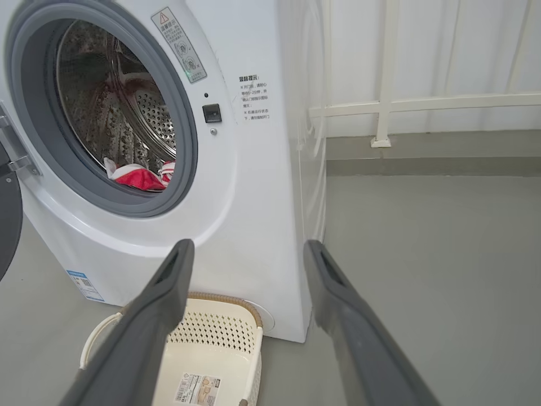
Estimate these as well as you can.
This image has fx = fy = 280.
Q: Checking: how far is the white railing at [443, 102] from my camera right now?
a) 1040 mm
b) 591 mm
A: a
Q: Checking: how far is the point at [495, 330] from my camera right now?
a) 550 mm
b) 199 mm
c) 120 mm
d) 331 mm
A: a
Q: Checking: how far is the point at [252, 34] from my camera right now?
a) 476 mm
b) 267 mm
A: b
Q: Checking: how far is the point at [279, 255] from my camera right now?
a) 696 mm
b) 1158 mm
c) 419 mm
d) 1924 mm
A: c
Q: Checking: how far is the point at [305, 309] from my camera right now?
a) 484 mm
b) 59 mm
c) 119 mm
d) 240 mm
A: a
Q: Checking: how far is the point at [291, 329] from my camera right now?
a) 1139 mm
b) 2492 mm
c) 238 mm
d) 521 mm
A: d
